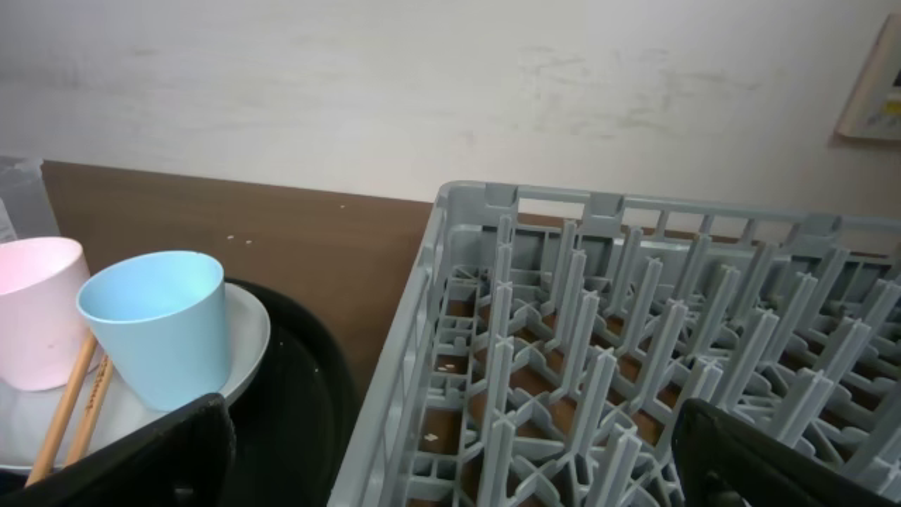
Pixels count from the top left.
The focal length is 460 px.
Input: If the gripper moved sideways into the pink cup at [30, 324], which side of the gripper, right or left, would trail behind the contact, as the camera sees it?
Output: right
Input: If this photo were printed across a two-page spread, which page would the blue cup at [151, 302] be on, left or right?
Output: left
